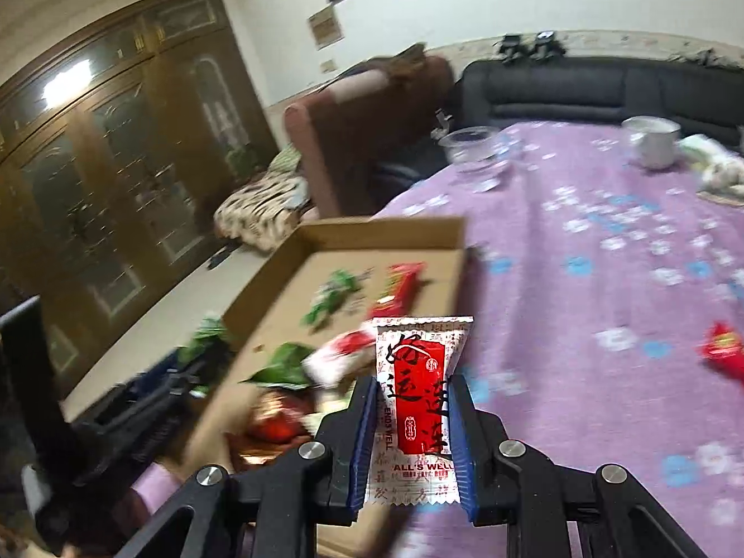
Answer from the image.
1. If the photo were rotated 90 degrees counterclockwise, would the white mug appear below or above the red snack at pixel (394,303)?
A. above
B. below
A
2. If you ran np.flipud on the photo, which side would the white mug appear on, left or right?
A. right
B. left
A
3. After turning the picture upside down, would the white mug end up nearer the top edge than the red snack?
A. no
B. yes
A
